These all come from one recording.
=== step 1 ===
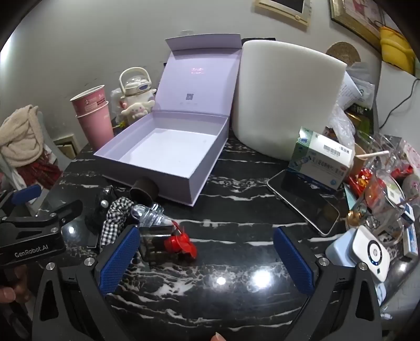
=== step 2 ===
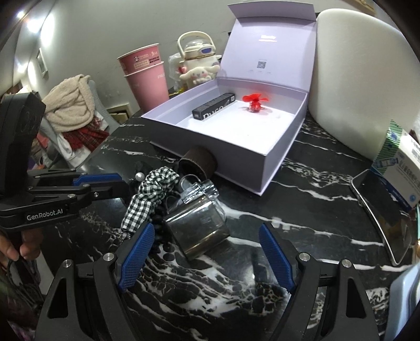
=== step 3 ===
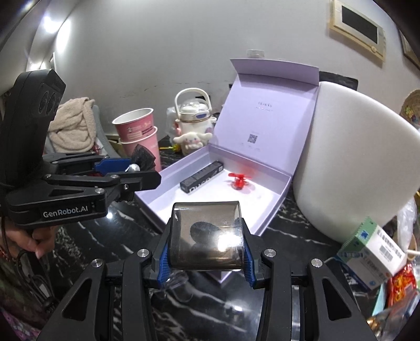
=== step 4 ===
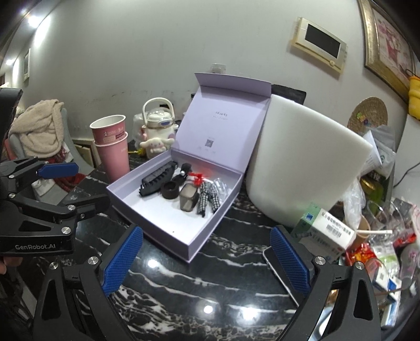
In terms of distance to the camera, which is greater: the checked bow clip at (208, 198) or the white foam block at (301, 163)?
The checked bow clip is further.
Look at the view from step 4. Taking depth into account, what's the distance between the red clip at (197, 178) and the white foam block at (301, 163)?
About 0.250 meters.
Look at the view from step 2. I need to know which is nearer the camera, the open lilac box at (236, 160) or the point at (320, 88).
The open lilac box at (236, 160) is closest.
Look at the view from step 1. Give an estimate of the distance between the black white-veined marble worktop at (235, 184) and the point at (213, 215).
Somewhere around 0.078 meters.
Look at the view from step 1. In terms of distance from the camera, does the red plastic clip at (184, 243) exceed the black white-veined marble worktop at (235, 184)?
no
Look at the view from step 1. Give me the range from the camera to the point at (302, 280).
I'd estimate 0.060 meters.
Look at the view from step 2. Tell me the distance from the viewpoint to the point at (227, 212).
0.172 meters from the camera.
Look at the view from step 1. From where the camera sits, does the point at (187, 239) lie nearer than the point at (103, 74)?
yes
